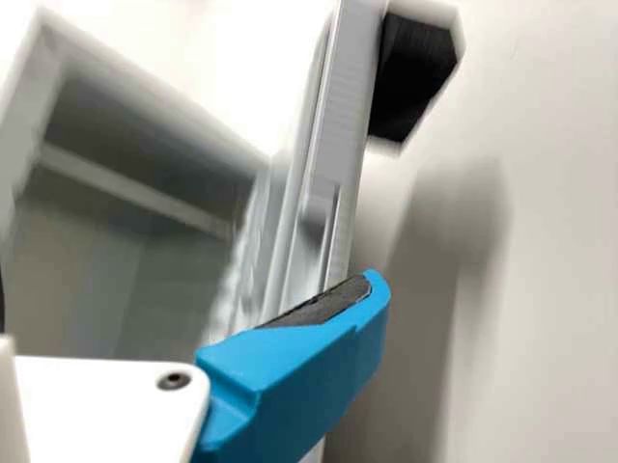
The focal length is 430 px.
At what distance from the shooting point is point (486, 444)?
26.3 centimetres

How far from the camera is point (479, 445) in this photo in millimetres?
266
